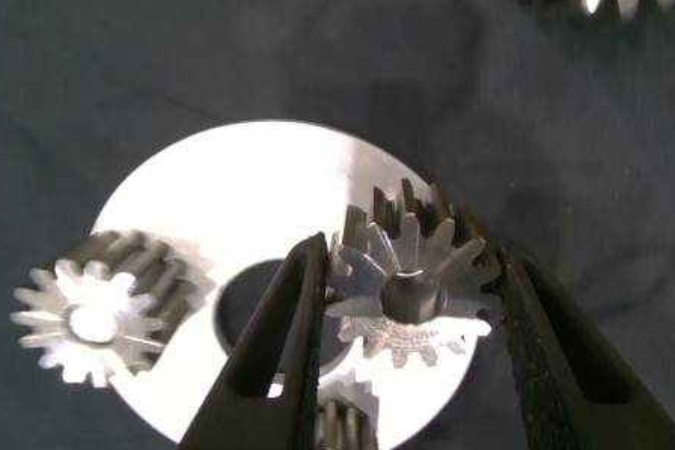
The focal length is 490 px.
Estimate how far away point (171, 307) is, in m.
0.152
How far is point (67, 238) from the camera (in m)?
0.164
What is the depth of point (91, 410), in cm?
19.1
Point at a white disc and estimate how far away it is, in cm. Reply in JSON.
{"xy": [246, 187], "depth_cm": 15.3}
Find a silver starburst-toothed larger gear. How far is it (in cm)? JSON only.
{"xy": [415, 306], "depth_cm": 11.6}
